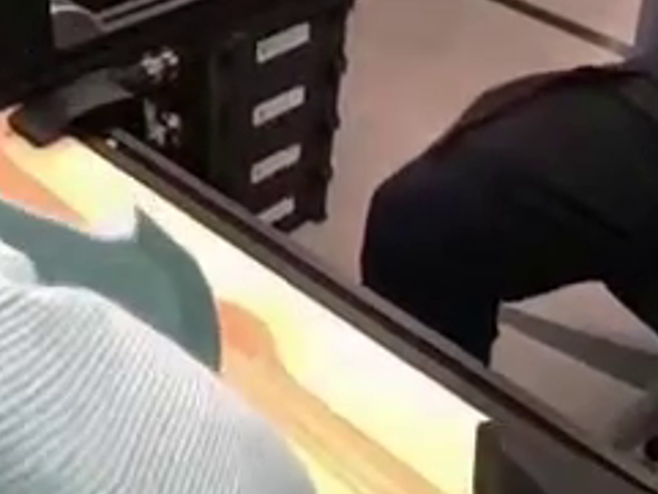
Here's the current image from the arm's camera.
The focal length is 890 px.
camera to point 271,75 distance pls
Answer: 20.7 inches
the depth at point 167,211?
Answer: 14.6 inches
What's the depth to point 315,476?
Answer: 10.9 inches
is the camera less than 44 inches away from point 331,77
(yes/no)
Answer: yes
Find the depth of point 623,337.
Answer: 51.2 inches
